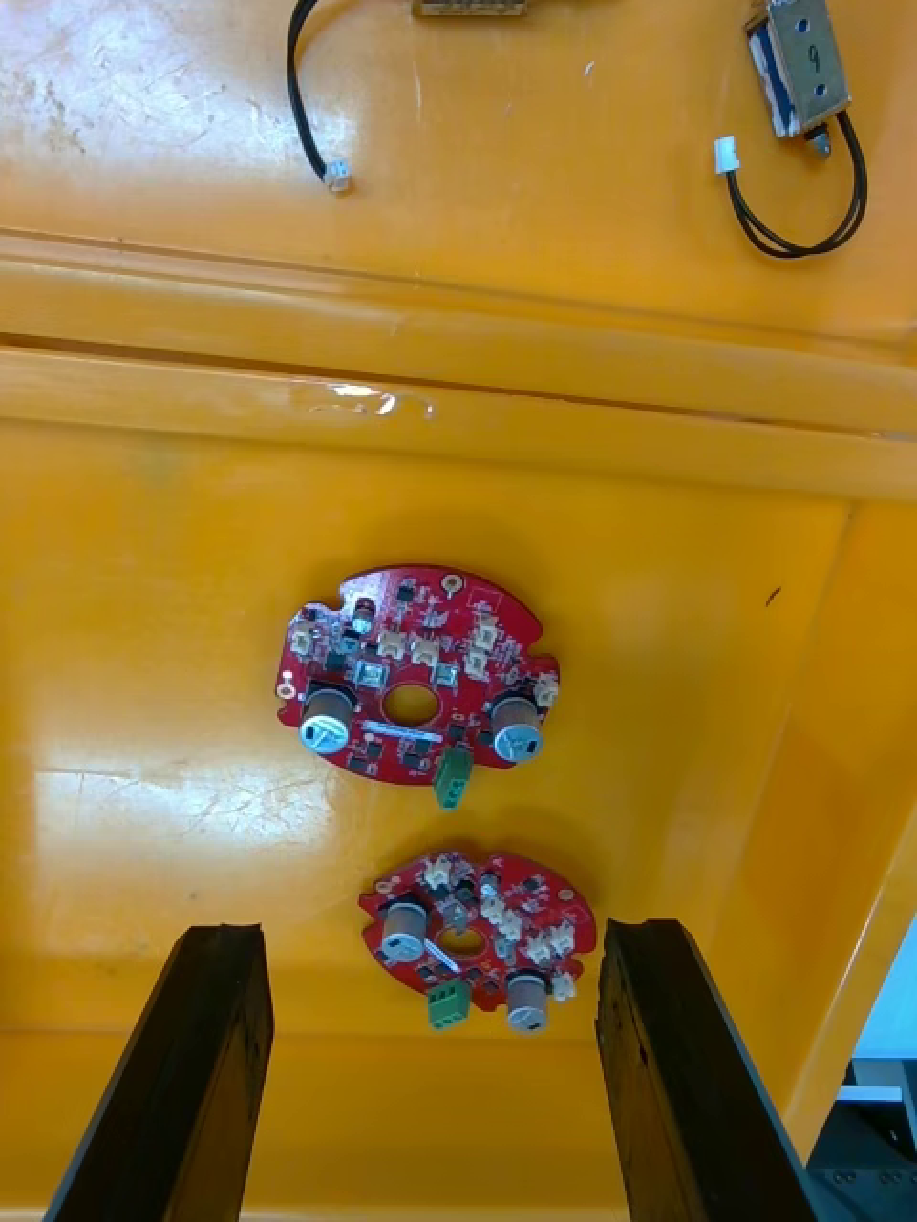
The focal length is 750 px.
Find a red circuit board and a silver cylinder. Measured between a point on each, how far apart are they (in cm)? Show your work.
Red circuit board: pixel (421, 613), depth ~ 23.7 cm
Silver cylinder: pixel (325, 722), depth ~ 24.1 cm
Difference in the image plane ~ 4.7 cm
Depth difference = 24.1 - 23.7 = 0.4 cm
Straight-line distance = sqrt(difference in the image plane**2 + depth difference**2) = sqrt(4.7**2 + 0.4**2) = 4.7 cm
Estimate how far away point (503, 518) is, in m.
0.24
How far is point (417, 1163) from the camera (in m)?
0.29
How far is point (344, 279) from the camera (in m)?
0.21
